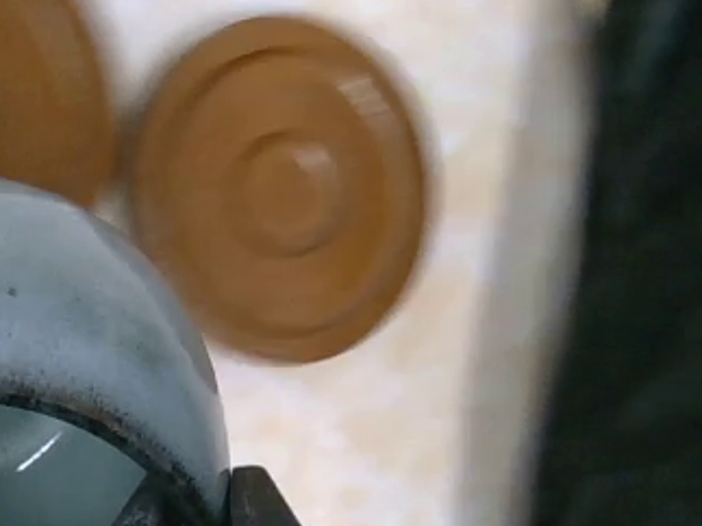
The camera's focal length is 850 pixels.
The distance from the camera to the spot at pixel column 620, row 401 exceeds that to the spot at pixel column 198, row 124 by 44 millimeters.
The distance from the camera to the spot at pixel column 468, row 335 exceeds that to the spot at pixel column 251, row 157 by 61 millimeters.
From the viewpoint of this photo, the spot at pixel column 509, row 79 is 336 millimeters away.
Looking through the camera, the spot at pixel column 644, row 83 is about 324 millimeters away.
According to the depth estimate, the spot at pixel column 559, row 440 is 328 millimeters from the camera.
